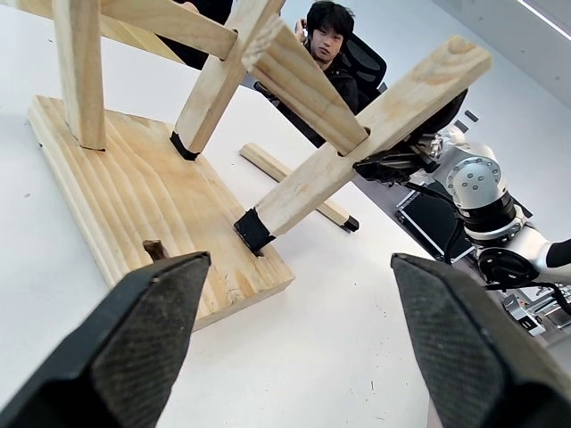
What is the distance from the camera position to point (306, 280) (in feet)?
1.045

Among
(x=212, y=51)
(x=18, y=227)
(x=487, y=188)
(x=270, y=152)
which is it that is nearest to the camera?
(x=18, y=227)

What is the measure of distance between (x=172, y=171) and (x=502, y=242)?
0.398m

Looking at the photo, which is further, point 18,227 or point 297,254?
point 297,254

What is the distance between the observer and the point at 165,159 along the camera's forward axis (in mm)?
274

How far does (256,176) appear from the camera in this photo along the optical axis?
0.417 m

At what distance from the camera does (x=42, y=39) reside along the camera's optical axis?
1.034 feet

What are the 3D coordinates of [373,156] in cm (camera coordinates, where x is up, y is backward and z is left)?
(6.5, -22.2, -6.5)

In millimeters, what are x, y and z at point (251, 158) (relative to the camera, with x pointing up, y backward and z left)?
(123, -430, 69)

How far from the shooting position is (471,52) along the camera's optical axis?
191 millimetres

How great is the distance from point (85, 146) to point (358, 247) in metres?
0.395

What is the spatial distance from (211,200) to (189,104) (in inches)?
4.11

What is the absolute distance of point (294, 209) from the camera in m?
0.248

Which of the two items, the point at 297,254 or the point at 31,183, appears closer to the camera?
the point at 31,183

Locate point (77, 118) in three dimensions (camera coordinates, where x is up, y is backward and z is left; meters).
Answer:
(0.089, -0.205, 0.165)

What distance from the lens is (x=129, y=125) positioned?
0.899 feet

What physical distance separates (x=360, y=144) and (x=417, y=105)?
48mm

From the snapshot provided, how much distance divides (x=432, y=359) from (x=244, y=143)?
0.468m

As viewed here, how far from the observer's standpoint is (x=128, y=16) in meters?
0.184

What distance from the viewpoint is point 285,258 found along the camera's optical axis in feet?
1.056

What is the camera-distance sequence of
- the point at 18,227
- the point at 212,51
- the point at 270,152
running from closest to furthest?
the point at 18,227 → the point at 212,51 → the point at 270,152

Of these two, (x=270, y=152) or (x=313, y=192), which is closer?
(x=313, y=192)

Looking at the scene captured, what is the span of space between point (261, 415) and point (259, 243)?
0.137m
